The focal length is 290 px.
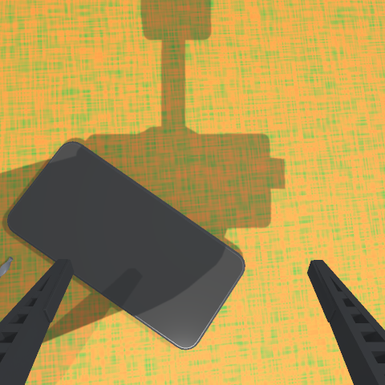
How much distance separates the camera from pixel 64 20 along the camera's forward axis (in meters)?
0.206

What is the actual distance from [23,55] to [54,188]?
98 millimetres

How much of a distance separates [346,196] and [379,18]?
0.458ft

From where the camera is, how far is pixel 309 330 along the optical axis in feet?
0.625

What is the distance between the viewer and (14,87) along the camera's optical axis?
19.9 centimetres

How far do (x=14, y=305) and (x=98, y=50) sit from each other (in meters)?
0.178

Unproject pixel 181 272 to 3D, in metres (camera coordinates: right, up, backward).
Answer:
(-0.007, -0.050, -0.183)

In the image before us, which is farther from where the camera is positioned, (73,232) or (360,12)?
(360,12)

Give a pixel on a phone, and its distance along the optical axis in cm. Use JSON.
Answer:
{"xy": [128, 244], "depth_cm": 18.4}

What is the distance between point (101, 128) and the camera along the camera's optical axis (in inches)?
7.83

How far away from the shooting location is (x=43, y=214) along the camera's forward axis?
7.22 inches

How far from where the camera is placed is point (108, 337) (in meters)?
0.185

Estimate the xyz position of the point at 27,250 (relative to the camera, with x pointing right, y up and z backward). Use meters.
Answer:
(-0.106, -0.037, -0.189)

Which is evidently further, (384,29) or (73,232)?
(384,29)

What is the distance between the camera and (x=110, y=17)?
0.208 meters

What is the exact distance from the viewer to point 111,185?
0.187m

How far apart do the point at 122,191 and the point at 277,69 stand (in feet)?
0.458
